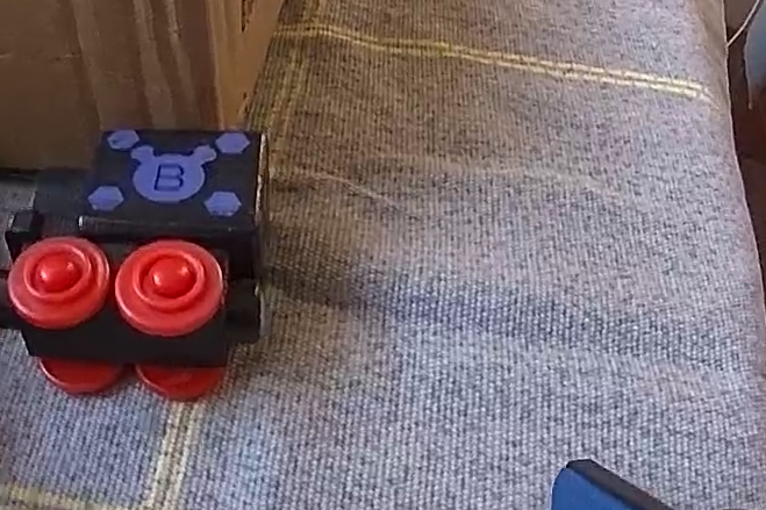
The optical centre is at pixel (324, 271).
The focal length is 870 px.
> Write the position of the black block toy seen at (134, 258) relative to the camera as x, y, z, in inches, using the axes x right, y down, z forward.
[-1.1, 0.0, 6.2]
